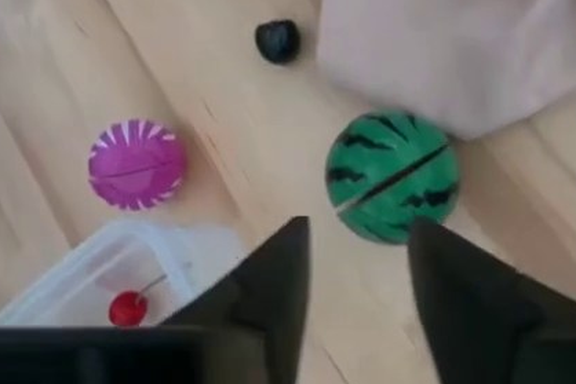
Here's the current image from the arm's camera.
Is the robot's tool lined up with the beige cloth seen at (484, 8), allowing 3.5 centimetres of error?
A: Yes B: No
B: No
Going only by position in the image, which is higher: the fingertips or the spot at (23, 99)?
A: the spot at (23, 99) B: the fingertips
A: the spot at (23, 99)
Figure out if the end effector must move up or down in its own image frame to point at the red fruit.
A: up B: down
B: down
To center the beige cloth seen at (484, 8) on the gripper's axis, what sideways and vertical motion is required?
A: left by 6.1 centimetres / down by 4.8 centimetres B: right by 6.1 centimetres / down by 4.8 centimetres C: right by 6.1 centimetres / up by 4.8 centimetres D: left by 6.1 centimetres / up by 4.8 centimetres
C: right by 6.1 centimetres / up by 4.8 centimetres
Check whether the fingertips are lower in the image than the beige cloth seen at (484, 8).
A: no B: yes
B: yes
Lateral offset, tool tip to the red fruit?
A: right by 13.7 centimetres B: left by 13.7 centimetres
B: left by 13.7 centimetres
